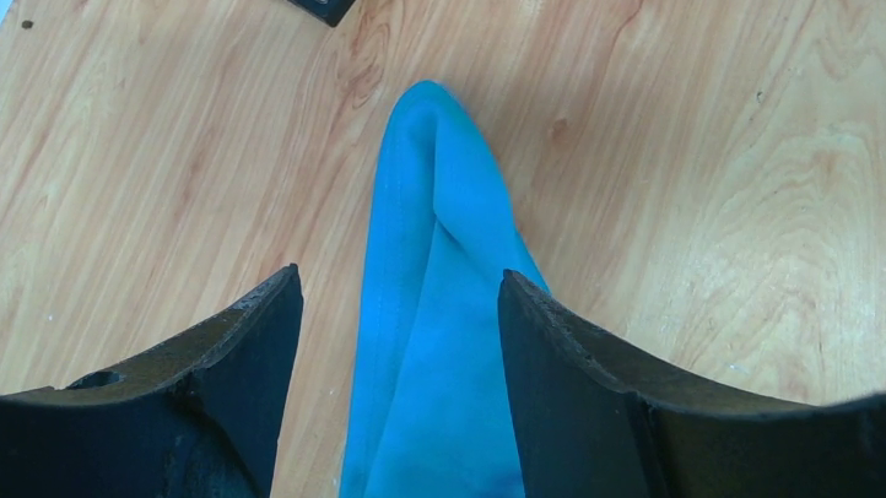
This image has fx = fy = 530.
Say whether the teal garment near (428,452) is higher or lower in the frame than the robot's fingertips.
Lower.

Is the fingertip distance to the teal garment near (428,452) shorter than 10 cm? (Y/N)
Y.

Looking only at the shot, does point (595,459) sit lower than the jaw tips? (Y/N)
Y.

